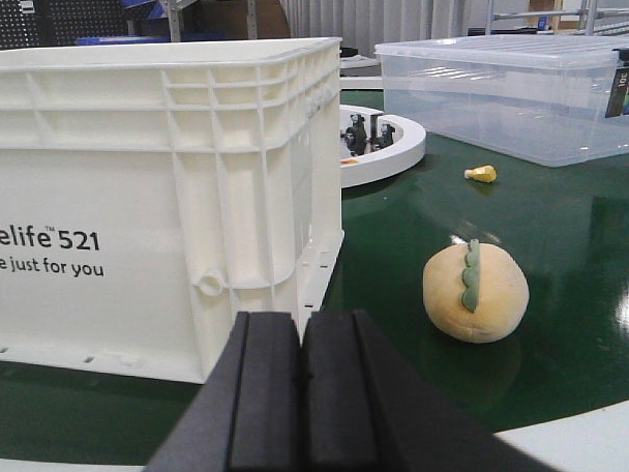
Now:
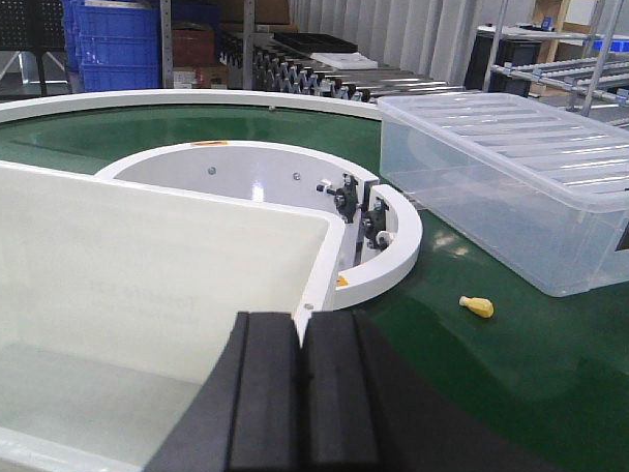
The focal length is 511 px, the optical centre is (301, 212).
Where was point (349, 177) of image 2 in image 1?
[356, 116]
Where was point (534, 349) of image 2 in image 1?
[535, 195]
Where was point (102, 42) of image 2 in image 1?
hidden
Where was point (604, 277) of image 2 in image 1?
[599, 149]
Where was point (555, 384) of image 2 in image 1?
[555, 210]
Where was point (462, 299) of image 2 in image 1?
[466, 172]
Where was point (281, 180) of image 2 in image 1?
hidden
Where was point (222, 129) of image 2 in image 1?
hidden
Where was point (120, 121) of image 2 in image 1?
hidden
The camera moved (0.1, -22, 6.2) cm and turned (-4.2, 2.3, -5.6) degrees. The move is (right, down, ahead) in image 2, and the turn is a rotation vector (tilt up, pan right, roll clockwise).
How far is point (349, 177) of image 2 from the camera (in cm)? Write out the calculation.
Same point in image 1: (356, 116)
Lens distortion: small
With the camera's turn undone = (356, 116) rotated by (4.2, -2.3, 5.6) degrees = (347, 82)
Disparity in y = 82 - 177 = -95 px
Pixels from centre = 82 - 212 = -130 px
Depth = (focal length * move down - pixels from centre * move ahead) / disparity = (511 * (-22) - (-130) * 6.2) / (-95) = (-11242 - (-806)) / (-95) = -10436 / (-95) = 109.9 cm
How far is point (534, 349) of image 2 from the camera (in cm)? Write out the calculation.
Same point in image 1: (535, 195)
Lens distortion: small
With the camera's turn undone = (535, 195) rotated by (4.2, -2.3, 5.6) degrees = (514, 180)
Disparity in y = 180 - 349 = -169 px
Pixels from centre = 180 - 212 = -32 px
Depth = (focal length * move down - pixels from centre * move ahead) / disparity = (511 * (-22) - (-32) * 6.2) / (-169) = (-11242 - (-198.4)) / (-169) = -11043.6 / (-169) = 65.3 cm
